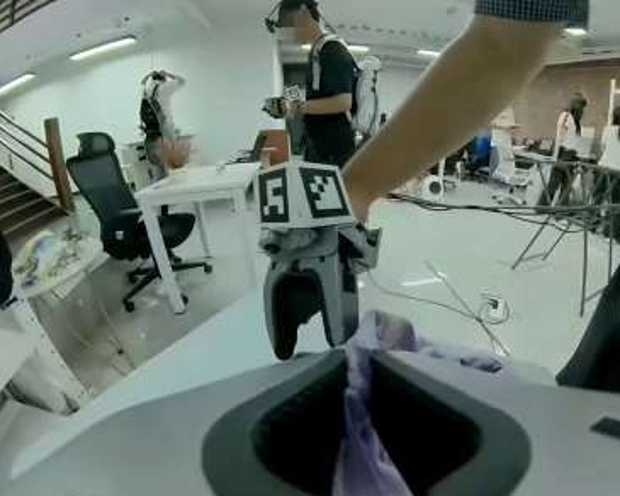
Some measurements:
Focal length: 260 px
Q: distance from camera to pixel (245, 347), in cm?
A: 44.6 centimeters, roughly.
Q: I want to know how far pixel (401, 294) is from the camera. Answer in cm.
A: Its depth is about 154.8 centimeters.
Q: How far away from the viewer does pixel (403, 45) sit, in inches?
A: It's roughly 146.8 inches from the lens.
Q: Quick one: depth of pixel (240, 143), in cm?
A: Approximately 376.5 centimeters.
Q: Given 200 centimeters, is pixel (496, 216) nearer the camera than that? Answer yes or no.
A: no
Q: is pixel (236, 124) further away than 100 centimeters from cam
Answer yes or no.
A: yes
